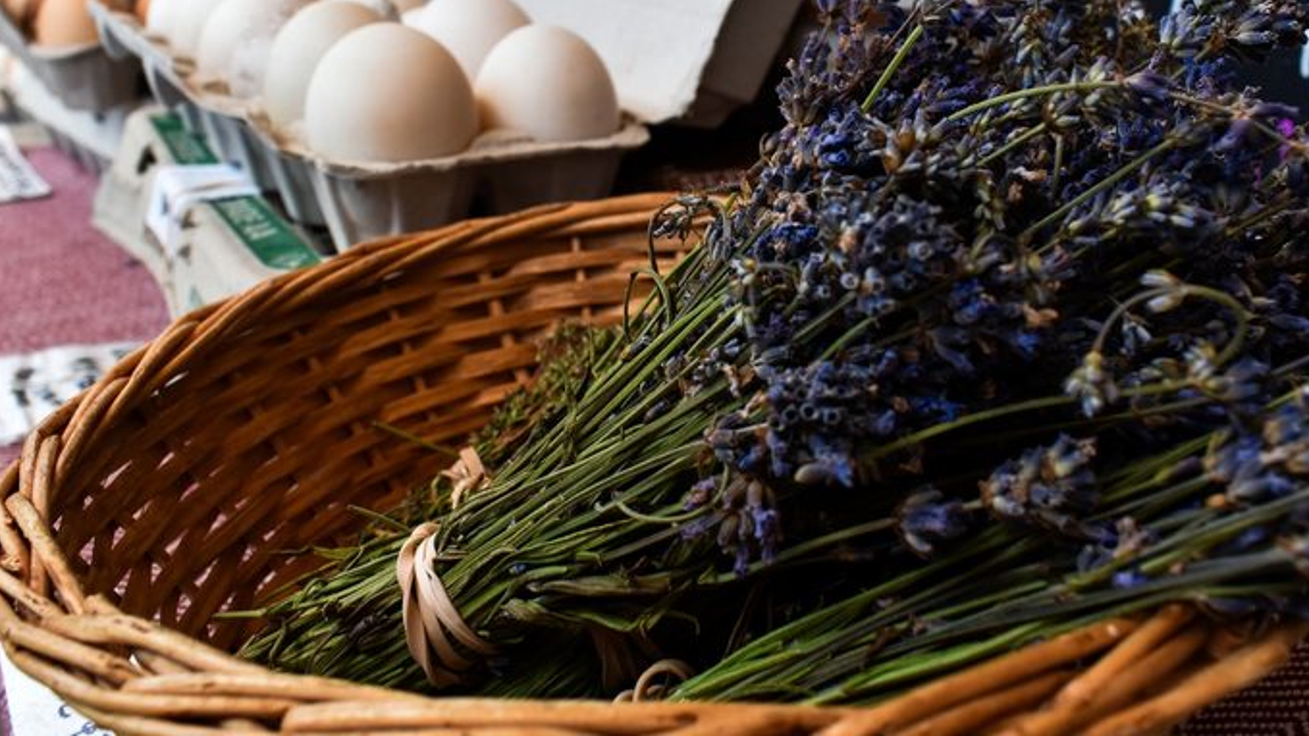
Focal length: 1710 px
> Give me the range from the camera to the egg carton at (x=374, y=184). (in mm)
Measured from the camera, the egg carton at (x=374, y=184) is 573 millimeters away.
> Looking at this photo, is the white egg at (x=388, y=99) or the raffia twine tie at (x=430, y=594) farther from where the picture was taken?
Of the two, the white egg at (x=388, y=99) and the raffia twine tie at (x=430, y=594), the farther is the white egg.
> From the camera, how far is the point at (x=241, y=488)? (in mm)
The depth of the point at (x=241, y=488) is 503 millimeters.
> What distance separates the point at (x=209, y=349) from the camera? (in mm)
The range from the camera to the point at (x=209, y=349) is 486 millimeters.
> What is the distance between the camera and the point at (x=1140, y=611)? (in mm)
The estimated depth of the point at (x=1140, y=611) from the camera is 346 millimeters.
